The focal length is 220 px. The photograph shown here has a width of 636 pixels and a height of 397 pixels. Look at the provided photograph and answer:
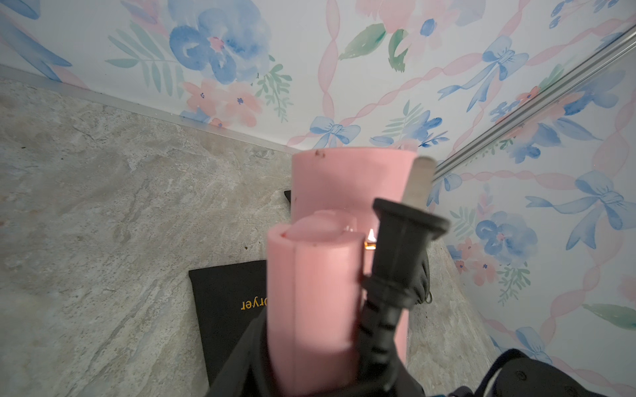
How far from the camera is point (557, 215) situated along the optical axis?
0.608m

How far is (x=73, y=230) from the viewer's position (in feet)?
0.825

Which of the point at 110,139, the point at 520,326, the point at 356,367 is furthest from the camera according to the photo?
the point at 520,326

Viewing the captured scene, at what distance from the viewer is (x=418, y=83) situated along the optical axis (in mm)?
520

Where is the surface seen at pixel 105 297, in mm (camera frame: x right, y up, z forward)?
(-236, -103, 240)

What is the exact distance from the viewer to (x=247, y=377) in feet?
0.217

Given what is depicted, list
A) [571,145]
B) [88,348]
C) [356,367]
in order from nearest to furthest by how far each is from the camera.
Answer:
[356,367] < [88,348] < [571,145]

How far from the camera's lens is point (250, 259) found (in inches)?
13.94

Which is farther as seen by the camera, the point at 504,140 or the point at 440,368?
the point at 504,140

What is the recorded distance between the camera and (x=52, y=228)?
0.243m

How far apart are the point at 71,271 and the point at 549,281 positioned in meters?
0.974

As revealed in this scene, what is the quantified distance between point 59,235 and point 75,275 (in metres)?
0.048

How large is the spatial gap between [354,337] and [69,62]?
509mm

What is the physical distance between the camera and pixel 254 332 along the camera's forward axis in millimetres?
82

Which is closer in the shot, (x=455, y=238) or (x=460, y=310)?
(x=460, y=310)

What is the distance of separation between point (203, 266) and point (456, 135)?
78.1 centimetres

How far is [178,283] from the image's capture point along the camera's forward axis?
284 millimetres

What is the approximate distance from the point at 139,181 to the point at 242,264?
0.187 m

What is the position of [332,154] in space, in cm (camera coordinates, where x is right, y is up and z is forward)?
(0.6, 1.7, 9.1)

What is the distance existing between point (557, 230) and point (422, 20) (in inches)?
24.48

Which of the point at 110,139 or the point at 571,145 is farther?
the point at 571,145

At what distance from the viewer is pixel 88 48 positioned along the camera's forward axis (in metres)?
0.316

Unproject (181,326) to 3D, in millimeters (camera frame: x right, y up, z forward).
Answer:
(-166, -146, 265)
